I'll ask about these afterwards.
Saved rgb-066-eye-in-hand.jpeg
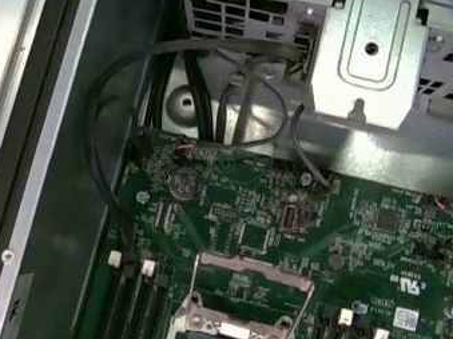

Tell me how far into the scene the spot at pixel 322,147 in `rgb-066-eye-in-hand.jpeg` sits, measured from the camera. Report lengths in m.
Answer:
0.345 m
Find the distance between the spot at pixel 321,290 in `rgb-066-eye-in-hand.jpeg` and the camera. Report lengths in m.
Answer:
0.319 m
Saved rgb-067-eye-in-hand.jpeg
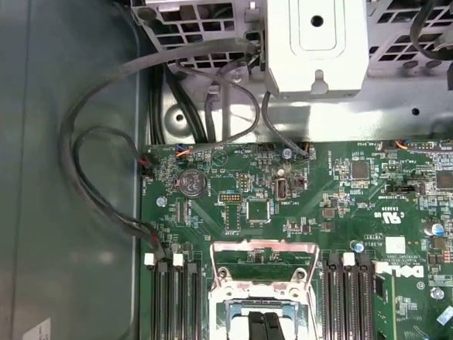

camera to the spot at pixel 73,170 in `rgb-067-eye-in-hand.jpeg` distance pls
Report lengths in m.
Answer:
0.137 m
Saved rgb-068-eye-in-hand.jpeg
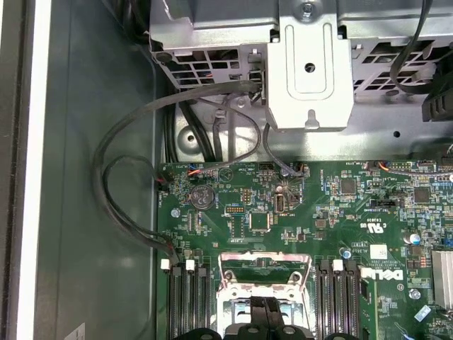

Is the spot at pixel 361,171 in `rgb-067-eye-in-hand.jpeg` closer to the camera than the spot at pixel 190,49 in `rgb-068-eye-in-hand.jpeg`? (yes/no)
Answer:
no
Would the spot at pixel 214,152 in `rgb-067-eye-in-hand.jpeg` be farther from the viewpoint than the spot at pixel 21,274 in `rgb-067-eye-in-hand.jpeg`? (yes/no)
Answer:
yes
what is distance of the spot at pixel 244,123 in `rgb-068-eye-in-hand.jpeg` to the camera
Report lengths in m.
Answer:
0.262 m
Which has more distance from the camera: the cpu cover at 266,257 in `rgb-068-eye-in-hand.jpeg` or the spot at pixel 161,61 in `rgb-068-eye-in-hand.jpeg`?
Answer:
the cpu cover at 266,257 in `rgb-068-eye-in-hand.jpeg`
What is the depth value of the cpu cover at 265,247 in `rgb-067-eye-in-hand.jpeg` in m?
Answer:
0.222 m
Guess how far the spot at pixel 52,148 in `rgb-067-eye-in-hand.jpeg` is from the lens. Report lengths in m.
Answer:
0.134 m
